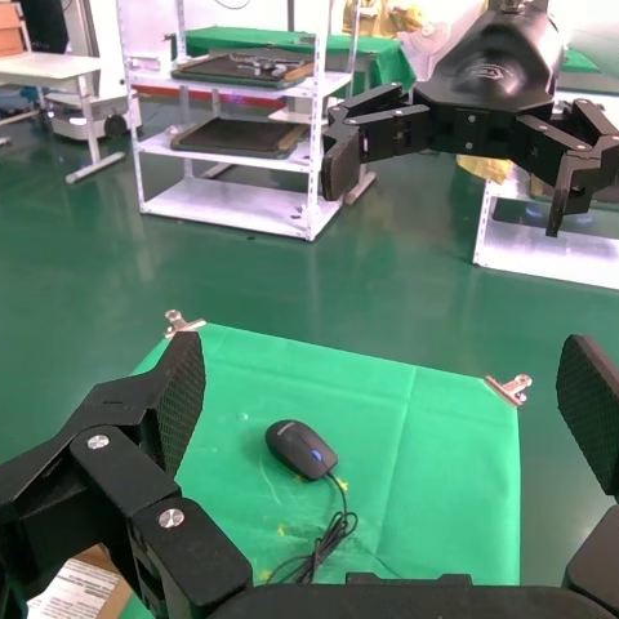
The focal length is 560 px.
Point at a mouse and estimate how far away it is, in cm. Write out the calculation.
Pixel: (302, 450)
Edges: (285, 463), (315, 433)
Size in the image = sqrt((315 - 285)**2 + (463 - 433)**2) = 42 px
Real size ~ 5.2 cm
Depth = focal length * real size / size in the image = 560 * 5.2 / 42 = 69.3 cm
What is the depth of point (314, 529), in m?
0.63
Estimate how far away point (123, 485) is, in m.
0.09
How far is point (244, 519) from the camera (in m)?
0.64
